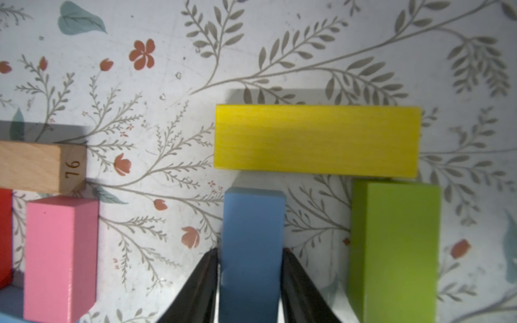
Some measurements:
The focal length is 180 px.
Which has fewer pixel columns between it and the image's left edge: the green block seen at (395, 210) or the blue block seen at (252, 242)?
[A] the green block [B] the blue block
B
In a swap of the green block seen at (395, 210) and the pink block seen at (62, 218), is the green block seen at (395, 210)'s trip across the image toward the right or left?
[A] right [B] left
B
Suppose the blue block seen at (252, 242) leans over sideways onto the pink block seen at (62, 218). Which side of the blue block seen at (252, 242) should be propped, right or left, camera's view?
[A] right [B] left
B
